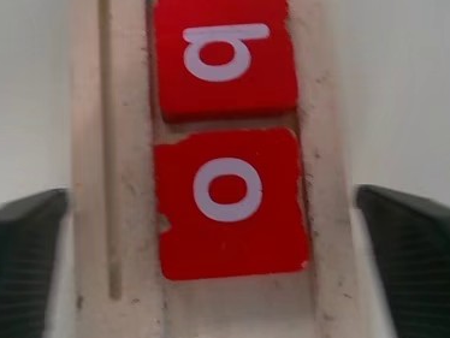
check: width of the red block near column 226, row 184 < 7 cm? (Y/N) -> Y
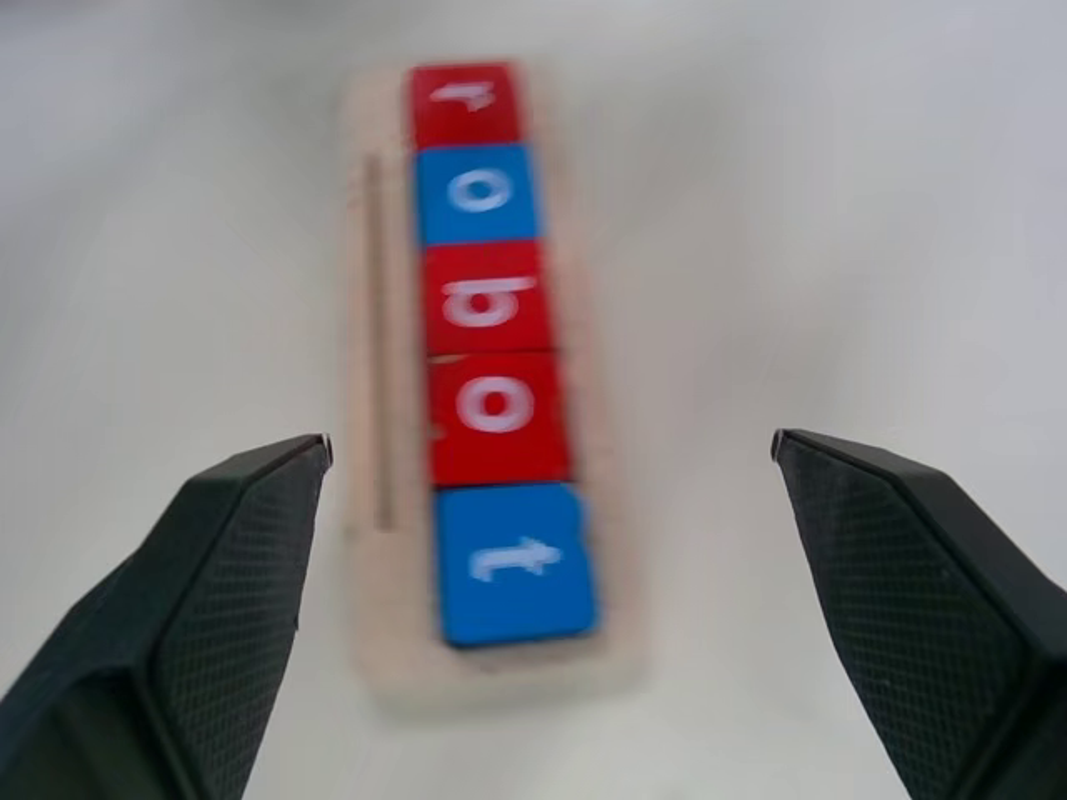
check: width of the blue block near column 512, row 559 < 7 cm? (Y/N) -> Y
